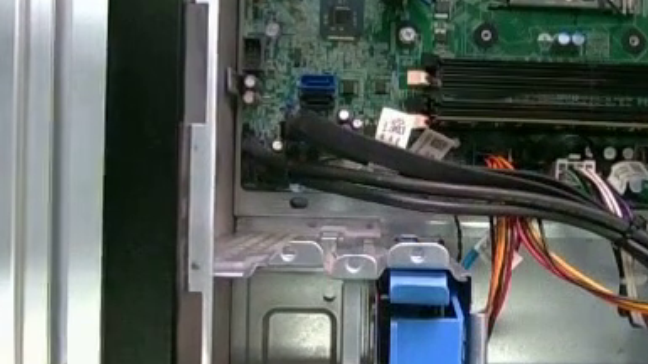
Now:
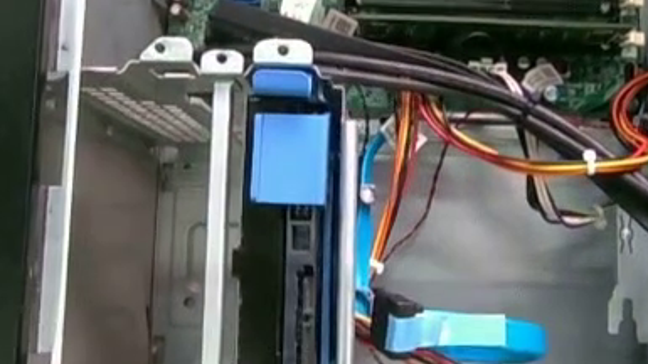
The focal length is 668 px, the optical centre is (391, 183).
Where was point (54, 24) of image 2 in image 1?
[184, 243]
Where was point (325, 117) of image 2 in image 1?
[459, 318]
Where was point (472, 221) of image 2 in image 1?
[547, 305]
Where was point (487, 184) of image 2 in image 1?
hidden
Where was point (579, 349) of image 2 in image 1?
out of view
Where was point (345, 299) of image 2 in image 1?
out of view
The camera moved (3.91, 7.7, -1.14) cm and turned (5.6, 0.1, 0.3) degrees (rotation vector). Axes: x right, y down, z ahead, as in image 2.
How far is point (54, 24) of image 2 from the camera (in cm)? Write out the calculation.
Match in image 1: (184, 243)
Lens distortion: small
Without the rotation = (184, 243) rotated by (-5.6, -0.1, -0.3) degrees = (180, 311)
Parallax in y = 311 − 24 = 287 px
Pixels from centre = 311 − 183 = 128 px
Depth = (focal length × move down − pixels from centre × move ahead) ÷ parallax = (668 × 7.7 − 128 × (-1.14)) ÷ 287 = (5143.6 − (-145.92)) ÷ 287 = 5289.52 ÷ 287 = 18.4 cm
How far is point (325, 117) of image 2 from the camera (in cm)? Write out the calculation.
Match in image 1: (459, 318)
Lens distortion: small
Without the rotation = (459, 318) rotated by (-5.6, -0.1, -0.3) degrees = (460, 387)
Parallax in y = 387 − 117 = 270 px
Pixels from centre = 387 − 183 = 204 px
Depth = (focal length × move down − pixels from centre × move ahead) ÷ parallax = (668 × 7.7 − 204 × (-1.14)) ÷ 270 = (5143.6 − (-232.56)) ÷ 270 = 5376.16 ÷ 270 = 19.9 cm
